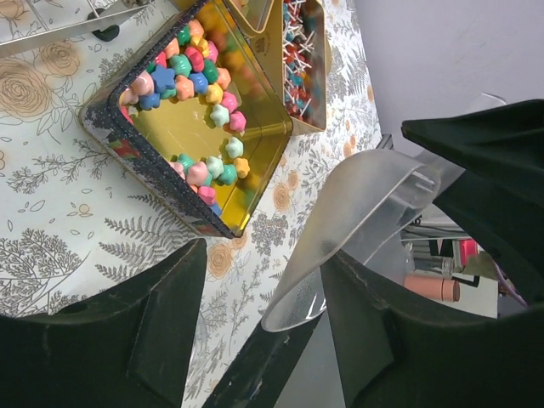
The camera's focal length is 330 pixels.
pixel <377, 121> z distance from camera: 0.837 metres
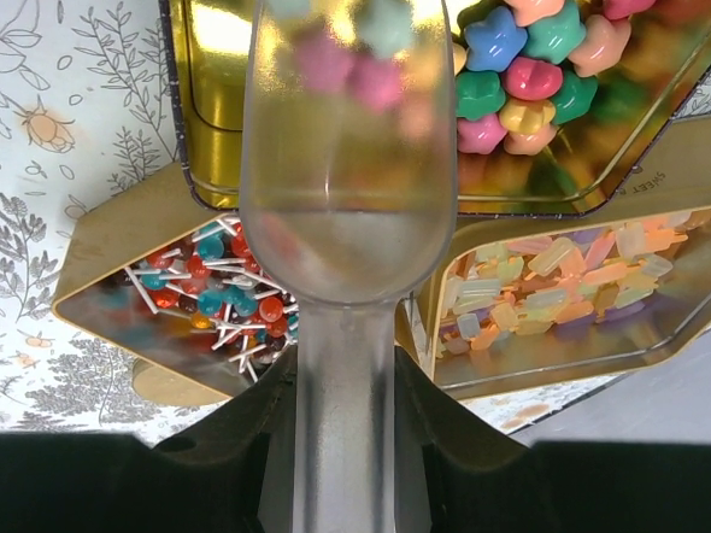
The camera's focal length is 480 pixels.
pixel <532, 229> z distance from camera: 0.201 metres
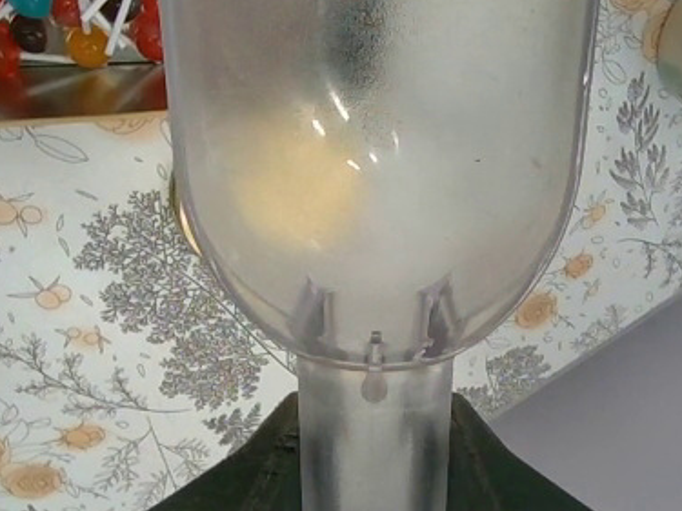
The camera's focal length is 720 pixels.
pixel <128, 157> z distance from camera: 0.302 metres
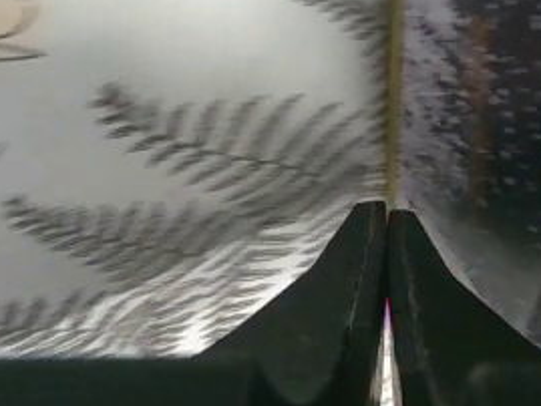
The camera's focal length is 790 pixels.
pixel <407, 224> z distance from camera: 0.129 metres
